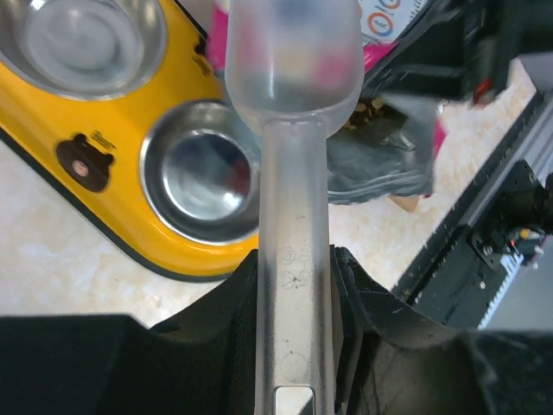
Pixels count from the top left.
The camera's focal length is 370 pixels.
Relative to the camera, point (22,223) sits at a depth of 33.5 centimetres.
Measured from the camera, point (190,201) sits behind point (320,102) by 24.7 centimetres.
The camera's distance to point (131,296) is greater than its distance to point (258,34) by 22.7 centimetres.
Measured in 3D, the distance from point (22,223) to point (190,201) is 14.3 centimetres.
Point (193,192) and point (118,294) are 11.8 centimetres apart.
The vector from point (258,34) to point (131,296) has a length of 30.0 centimetres.
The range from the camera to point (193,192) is 38.4 centimetres.
